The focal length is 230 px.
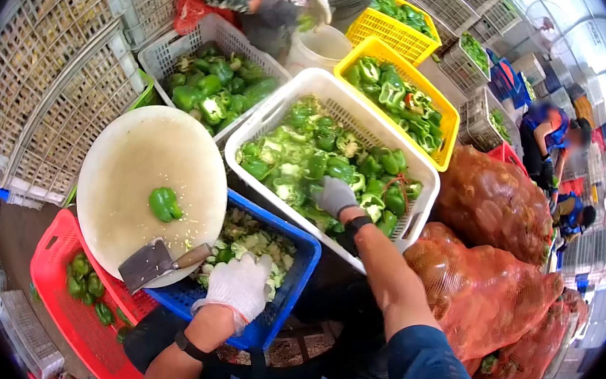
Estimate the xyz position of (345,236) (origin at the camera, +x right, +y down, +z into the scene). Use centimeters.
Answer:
(9.6, 10.7, 49.8)

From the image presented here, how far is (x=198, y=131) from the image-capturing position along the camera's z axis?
1.680ft

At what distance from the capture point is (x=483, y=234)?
24.10 inches

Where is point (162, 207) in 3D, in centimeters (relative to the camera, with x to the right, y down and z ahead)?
(-31.7, 4.7, 43.4)

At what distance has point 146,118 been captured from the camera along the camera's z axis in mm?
483

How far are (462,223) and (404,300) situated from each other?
2.010 feet

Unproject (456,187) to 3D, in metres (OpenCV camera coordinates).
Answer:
(0.620, 0.004, 0.752)

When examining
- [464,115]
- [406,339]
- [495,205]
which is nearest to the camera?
[406,339]

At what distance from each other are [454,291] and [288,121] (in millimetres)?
708

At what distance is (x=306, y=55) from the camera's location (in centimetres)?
70.2

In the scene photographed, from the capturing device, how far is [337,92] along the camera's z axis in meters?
0.680

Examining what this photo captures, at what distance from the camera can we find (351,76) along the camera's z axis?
733 mm

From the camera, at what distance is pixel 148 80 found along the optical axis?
520mm

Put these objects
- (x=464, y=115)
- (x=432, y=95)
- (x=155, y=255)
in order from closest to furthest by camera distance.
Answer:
(x=155, y=255), (x=432, y=95), (x=464, y=115)

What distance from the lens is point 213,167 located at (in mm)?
508

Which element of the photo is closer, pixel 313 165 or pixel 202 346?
pixel 202 346

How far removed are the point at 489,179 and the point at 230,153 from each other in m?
0.925

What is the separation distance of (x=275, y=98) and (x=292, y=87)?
84 millimetres

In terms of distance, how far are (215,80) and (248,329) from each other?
0.766 meters

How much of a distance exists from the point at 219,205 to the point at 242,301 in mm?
250

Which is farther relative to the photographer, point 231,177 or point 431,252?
point 231,177

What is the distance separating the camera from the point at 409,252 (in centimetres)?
53.9

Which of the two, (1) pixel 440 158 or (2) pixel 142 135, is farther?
(1) pixel 440 158
